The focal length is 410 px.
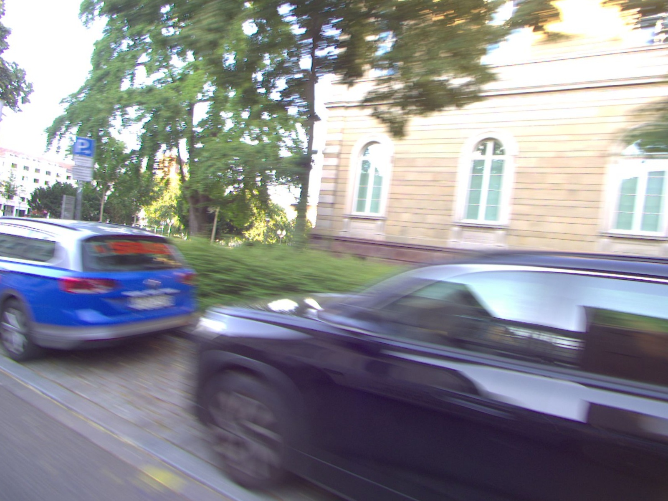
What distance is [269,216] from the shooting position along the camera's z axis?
18.6m

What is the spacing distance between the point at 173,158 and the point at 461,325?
16.8 metres

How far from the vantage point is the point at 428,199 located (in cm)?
1753

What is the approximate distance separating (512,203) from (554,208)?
1463mm

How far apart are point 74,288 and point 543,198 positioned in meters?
15.4

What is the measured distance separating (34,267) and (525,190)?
15580 millimetres

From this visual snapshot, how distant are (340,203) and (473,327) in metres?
16.6

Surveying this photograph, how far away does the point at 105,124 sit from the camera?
13007mm

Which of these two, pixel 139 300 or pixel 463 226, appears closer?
pixel 139 300

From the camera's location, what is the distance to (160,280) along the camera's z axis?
4.67 metres

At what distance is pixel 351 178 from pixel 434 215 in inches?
173

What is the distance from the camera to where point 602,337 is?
1.90 m

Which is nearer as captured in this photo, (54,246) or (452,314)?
(452,314)

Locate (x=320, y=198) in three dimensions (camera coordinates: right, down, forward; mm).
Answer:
(-624, -2453, 20123)

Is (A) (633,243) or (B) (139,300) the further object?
(A) (633,243)

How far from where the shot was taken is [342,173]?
64.9 ft

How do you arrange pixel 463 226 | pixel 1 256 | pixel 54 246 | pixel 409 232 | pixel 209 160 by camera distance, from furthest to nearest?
pixel 409 232
pixel 463 226
pixel 209 160
pixel 1 256
pixel 54 246

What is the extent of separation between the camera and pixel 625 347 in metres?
2.72

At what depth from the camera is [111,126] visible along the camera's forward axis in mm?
13120

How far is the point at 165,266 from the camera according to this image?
469cm

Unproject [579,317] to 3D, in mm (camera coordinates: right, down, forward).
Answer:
(1014, 268, 1685)

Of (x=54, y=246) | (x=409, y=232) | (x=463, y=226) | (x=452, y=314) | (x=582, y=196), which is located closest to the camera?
(x=452, y=314)

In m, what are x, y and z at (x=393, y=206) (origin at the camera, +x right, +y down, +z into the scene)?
(2.66, -1.85, 18.29)
